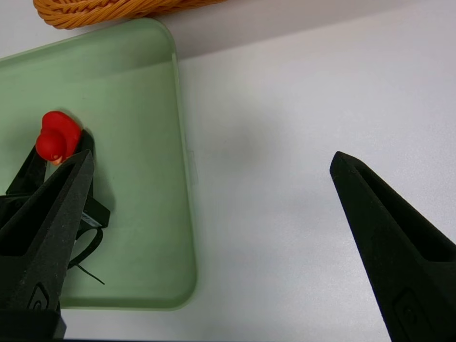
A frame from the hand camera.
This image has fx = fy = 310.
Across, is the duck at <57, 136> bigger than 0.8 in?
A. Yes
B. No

A

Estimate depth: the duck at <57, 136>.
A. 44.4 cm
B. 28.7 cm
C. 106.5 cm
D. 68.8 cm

B

